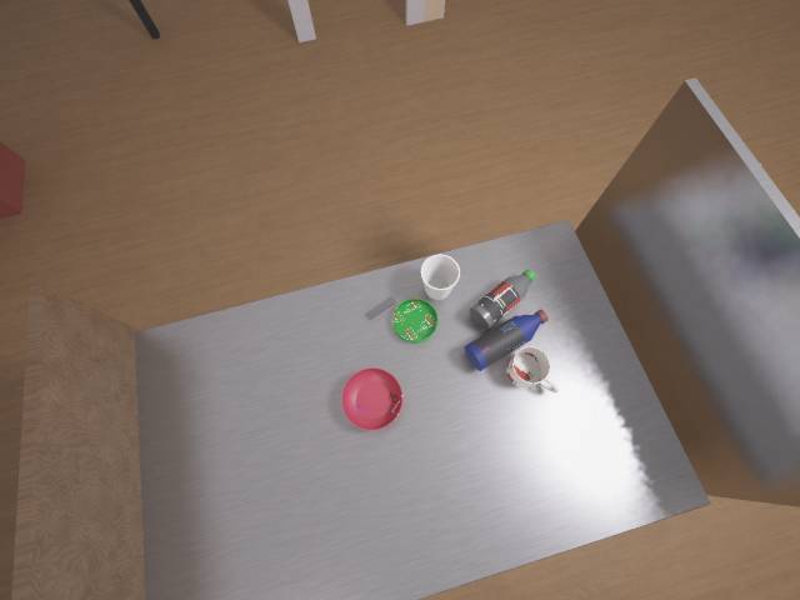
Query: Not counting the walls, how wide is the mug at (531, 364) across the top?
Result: roughly 7.3 cm
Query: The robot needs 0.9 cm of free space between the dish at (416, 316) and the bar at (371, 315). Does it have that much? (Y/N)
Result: Y
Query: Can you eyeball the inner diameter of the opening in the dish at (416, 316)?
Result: roughly 9.8 cm
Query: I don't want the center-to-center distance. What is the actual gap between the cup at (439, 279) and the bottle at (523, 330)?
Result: roughly 11.8 cm
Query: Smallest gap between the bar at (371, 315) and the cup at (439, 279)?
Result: roughly 7.3 cm
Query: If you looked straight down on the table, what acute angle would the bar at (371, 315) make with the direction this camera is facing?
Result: roughly 56°
